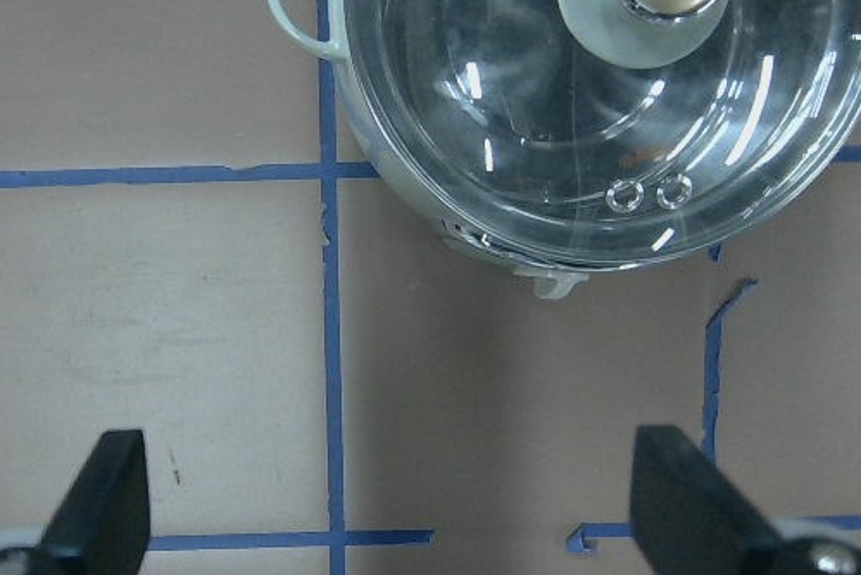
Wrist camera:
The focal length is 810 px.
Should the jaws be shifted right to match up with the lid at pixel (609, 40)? Yes.
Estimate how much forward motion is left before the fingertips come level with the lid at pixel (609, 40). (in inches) 7.0 in.
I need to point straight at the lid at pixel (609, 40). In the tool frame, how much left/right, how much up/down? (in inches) Right by 3.7 in, then up by 3.4 in.
